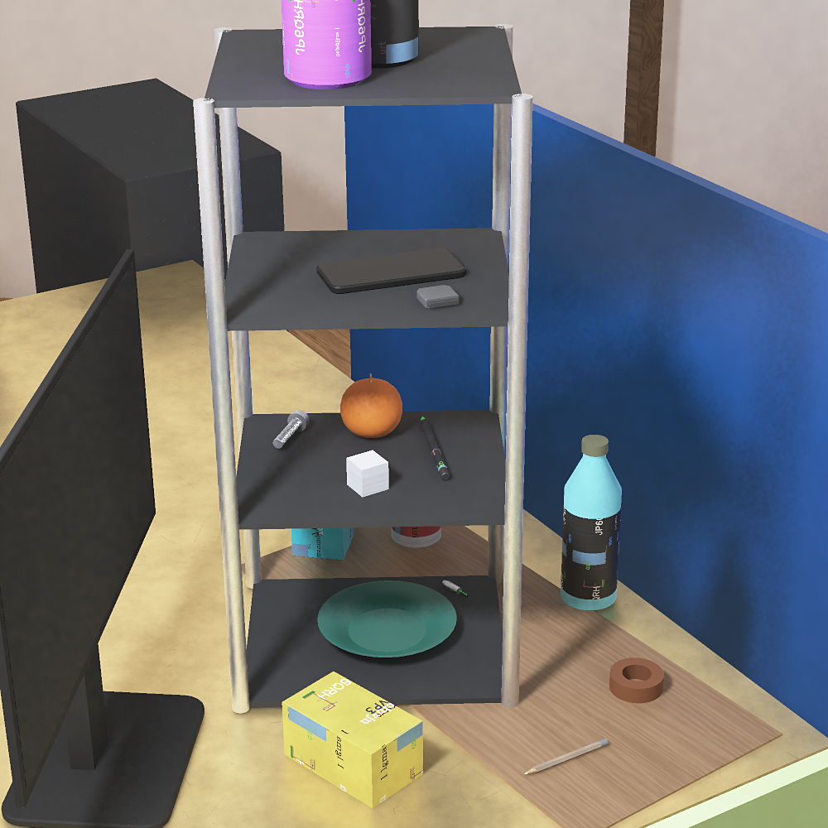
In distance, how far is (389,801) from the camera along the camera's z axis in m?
1.799

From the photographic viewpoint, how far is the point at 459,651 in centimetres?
201.8

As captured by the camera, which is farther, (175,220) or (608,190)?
(175,220)

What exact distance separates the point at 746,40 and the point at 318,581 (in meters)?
2.566

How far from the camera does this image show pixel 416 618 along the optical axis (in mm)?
2071

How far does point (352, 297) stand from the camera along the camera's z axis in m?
1.790

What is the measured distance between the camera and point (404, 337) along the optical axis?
124.68 inches

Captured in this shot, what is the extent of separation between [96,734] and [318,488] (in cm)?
34.1

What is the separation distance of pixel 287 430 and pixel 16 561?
521 mm

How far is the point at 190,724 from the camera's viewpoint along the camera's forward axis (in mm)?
1897

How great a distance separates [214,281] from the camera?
67.00 inches

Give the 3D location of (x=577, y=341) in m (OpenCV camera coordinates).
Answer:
(0.245, -0.109, 2.690)

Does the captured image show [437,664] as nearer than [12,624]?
No

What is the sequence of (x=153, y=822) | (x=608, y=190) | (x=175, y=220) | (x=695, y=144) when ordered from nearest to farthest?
(x=153, y=822)
(x=608, y=190)
(x=175, y=220)
(x=695, y=144)

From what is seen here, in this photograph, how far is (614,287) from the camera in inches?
101.29

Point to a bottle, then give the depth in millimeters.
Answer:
(591, 530), 2053 millimeters

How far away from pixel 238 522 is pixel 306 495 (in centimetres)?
9.1

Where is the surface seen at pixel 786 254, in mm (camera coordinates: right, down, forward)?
(464, -199, 2235)
